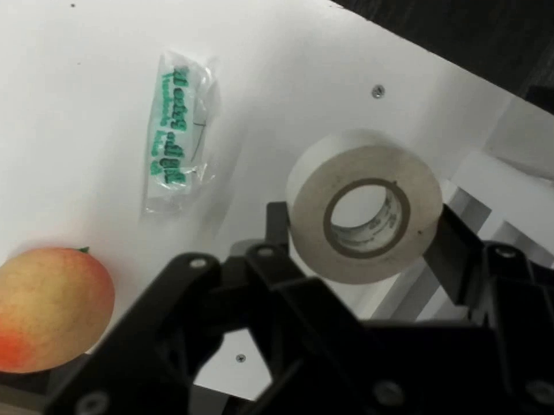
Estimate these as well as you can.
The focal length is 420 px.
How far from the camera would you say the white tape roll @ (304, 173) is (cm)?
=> 15.5cm
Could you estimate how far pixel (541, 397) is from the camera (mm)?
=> 67mm
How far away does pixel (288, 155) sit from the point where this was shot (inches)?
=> 10.7in
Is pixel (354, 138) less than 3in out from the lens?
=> Nope
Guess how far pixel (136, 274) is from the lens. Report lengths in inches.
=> 11.7in
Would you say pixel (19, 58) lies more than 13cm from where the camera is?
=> Yep
